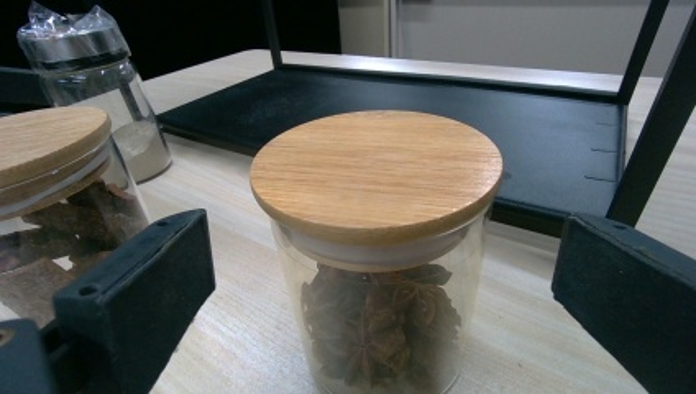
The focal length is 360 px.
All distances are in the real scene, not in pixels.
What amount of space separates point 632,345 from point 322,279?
0.220 feet

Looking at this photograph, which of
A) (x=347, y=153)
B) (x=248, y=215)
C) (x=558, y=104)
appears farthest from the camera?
(x=558, y=104)

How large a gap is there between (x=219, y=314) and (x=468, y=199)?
0.132 m

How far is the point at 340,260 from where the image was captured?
0.082 metres

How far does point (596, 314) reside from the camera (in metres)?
0.079

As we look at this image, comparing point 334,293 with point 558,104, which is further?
point 558,104

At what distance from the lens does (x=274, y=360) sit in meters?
0.142

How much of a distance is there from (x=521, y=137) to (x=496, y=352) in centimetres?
17.3

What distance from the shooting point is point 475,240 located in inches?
3.50

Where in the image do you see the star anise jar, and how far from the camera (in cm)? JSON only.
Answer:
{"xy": [378, 247], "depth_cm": 7.6}

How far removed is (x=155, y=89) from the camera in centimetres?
49.4

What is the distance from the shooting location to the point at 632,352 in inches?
2.80

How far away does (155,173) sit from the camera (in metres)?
0.278

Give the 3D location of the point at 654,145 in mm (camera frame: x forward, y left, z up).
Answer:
(132, -114, 19)

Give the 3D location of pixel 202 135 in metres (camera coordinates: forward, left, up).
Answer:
(0.311, 0.126, 0.054)

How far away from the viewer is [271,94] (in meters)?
0.393

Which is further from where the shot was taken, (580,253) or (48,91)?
(48,91)

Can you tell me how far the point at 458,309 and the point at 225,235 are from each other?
15.1cm
